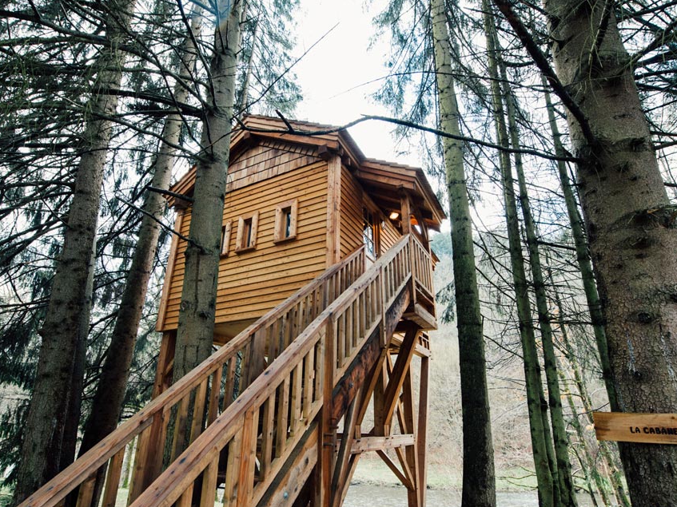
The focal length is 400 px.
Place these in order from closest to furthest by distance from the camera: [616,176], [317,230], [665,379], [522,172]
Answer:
1. [665,379]
2. [616,176]
3. [522,172]
4. [317,230]

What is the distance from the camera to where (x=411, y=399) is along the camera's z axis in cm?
893

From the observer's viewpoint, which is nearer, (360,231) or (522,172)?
(522,172)

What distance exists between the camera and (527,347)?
191 inches

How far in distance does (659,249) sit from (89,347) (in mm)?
10590

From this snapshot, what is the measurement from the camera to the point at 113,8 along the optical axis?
11.8ft

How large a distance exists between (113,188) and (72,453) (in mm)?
4731

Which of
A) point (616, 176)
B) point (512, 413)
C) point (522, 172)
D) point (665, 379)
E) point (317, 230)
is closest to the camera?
point (665, 379)

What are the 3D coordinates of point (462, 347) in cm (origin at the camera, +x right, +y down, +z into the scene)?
(183, 140, 571)

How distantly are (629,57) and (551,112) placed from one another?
372cm

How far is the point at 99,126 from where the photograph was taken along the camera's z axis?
4869 mm

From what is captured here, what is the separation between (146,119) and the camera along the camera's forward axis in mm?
5666

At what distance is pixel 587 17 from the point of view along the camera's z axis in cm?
259

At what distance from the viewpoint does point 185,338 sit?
11.7 ft

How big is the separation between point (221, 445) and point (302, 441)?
1301mm

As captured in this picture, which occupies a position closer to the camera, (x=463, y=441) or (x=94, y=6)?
(x=94, y=6)

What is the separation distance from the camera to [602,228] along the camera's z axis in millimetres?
2201

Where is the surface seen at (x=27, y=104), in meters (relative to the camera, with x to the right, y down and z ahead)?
(-2.19, -1.03, 2.91)

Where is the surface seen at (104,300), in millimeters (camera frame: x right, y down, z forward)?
(-5317, 1106, 9111)

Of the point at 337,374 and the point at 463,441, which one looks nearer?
the point at 337,374

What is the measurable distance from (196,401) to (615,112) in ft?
11.6

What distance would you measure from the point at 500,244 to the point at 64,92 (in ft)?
17.1

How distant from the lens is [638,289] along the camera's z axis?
1964mm
